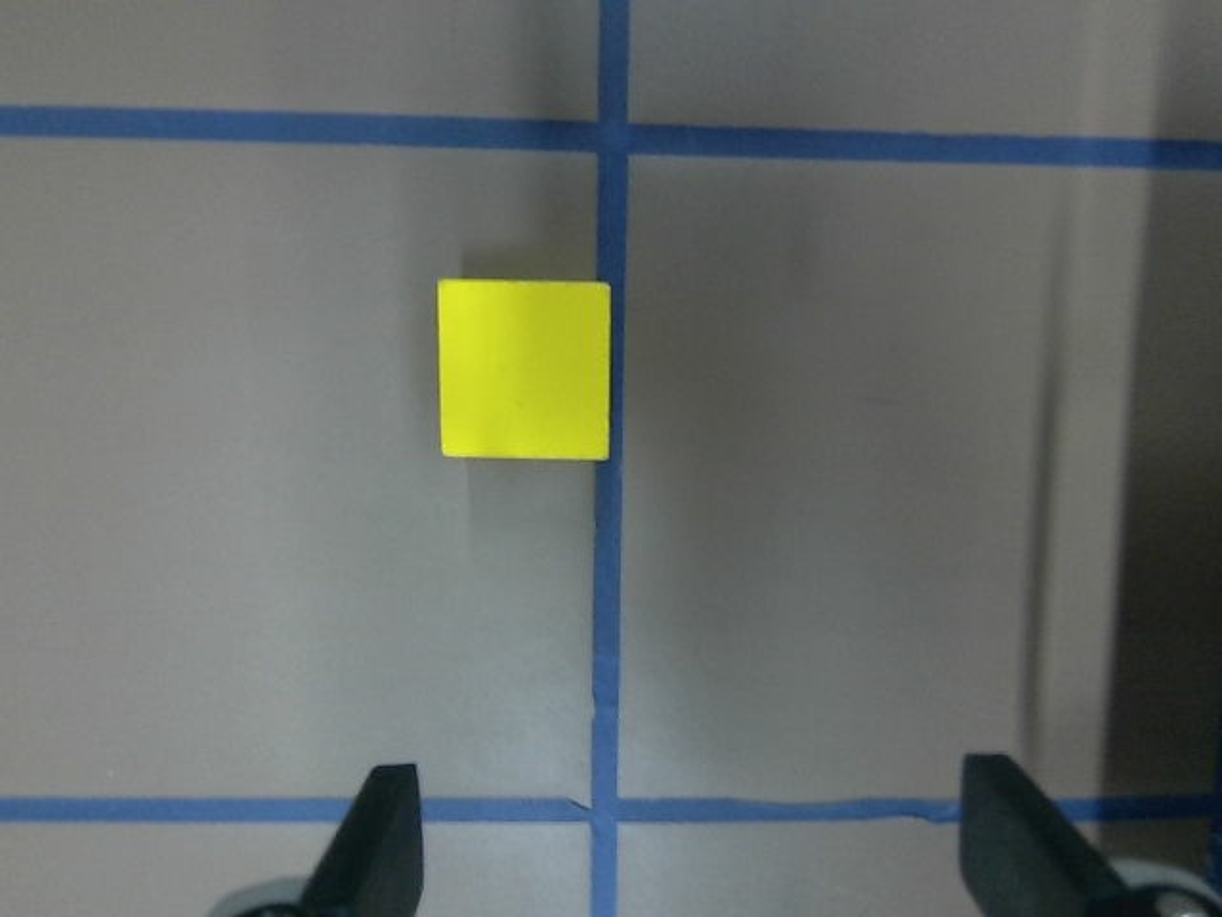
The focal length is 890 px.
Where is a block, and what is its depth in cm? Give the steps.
Position in the image: (524, 344)
Endpoints: (524, 281), (524, 457)
Apparent span = 457 - 281 = 176 px
Actual span ≈ 5.1 cm
Distance from the camera = focal length * actual span / apparent span = 890 * 5.1 / 176 = 25.8 cm
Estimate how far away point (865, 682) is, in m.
0.331
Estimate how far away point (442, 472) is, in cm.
31.2
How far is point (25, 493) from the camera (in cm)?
30.6
